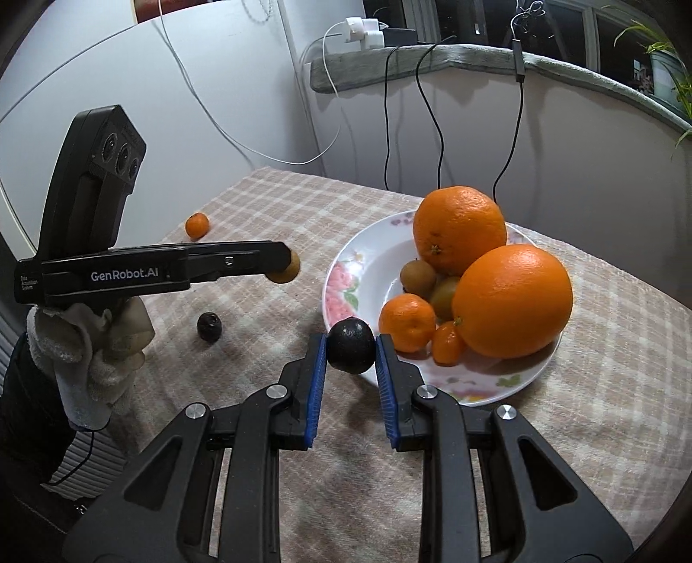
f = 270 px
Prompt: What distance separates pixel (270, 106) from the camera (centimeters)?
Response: roughly 46.3 cm

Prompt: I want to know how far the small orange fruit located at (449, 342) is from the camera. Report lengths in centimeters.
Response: roughly 15.2 cm

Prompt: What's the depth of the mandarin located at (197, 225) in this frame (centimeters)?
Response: roughly 34.2 cm

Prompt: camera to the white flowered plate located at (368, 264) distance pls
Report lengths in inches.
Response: roughly 8.6 in

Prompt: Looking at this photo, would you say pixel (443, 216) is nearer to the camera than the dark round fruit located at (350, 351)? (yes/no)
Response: no

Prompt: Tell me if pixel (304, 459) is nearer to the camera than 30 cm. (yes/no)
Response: yes

